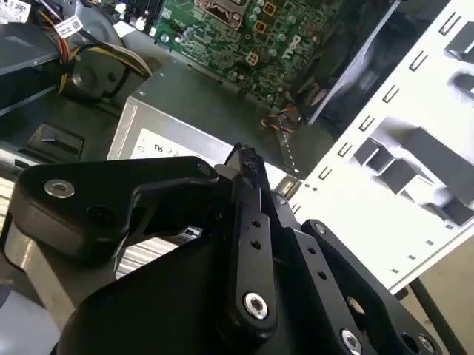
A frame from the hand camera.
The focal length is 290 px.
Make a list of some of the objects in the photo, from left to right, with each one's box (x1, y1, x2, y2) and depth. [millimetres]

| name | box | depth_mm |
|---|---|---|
| multicolored cable | [39, 11, 70, 94] | 284 |
| green motherboard | [153, 0, 343, 108] | 314 |
| multicolored cable | [261, 106, 296, 133] | 304 |

